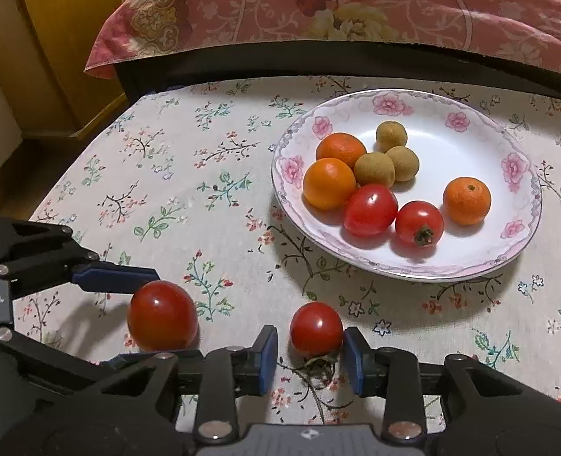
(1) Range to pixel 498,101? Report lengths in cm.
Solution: 25.5 cm
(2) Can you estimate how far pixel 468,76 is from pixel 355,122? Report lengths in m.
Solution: 0.141 m
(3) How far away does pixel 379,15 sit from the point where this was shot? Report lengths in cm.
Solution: 25.7 cm
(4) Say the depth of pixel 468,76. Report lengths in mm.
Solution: 259 mm
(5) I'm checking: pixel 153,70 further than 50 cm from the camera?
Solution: no
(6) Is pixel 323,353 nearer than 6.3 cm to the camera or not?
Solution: no
